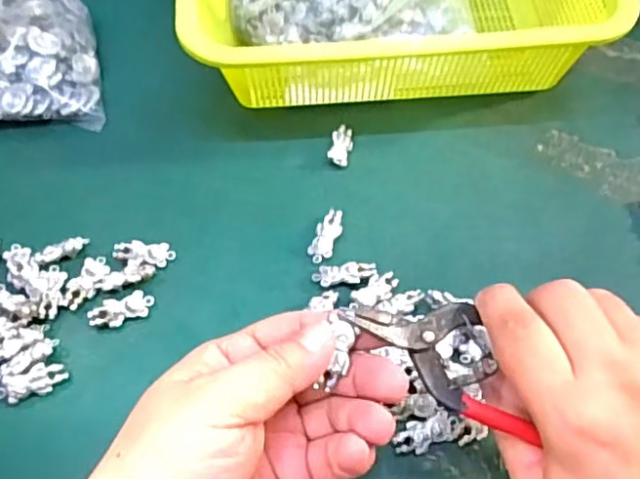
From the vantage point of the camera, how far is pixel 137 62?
1.472ft

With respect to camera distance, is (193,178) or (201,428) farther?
(193,178)

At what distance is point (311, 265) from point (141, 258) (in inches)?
3.79

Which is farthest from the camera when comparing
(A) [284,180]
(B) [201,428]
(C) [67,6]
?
(C) [67,6]

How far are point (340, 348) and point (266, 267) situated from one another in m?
0.13

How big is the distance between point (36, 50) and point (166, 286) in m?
0.19

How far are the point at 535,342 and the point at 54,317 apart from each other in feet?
0.82

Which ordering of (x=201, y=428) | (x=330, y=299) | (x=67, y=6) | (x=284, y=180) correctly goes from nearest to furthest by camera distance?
(x=201, y=428)
(x=330, y=299)
(x=284, y=180)
(x=67, y=6)

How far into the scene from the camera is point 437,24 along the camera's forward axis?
17.42 inches

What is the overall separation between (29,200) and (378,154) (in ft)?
0.71

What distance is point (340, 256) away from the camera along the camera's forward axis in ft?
1.18

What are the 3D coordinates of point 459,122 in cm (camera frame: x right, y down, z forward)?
(9.1, -7.7, 41.0)

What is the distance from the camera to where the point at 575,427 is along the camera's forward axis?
0.21 metres

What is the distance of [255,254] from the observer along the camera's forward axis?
0.36m

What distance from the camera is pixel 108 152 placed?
406 mm

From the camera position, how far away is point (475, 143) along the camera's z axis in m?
0.40

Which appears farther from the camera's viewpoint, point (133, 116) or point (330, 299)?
point (133, 116)

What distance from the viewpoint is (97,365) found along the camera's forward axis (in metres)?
0.33

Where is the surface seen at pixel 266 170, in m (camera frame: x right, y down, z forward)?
(-0.033, -0.043, 0.392)

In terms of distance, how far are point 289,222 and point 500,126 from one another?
6.11 inches

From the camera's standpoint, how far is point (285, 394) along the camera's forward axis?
222mm

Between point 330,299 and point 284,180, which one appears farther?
point 284,180

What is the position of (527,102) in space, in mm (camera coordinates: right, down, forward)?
(138, -91, 415)
